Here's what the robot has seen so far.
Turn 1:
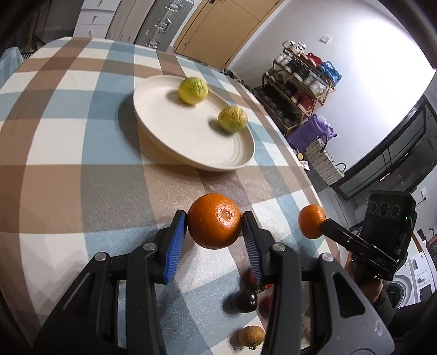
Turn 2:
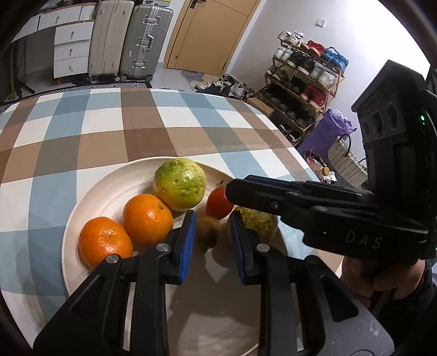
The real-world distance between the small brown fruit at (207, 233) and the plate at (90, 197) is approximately 4.0 in.
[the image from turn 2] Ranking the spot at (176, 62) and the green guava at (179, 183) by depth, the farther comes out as the spot at (176, 62).
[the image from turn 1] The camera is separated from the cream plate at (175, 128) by 8.4 in.
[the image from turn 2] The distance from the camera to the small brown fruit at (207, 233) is 5.0 in.
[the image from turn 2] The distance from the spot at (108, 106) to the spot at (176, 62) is 83.9 in.
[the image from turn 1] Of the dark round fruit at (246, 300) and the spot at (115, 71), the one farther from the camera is the spot at (115, 71).
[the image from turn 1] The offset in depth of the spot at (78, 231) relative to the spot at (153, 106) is -4.8 in.
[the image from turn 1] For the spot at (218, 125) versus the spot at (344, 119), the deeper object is the spot at (344, 119).
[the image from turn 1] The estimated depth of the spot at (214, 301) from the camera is 4.6 in.
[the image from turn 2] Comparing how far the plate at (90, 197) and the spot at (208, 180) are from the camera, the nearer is the plate at (90, 197).
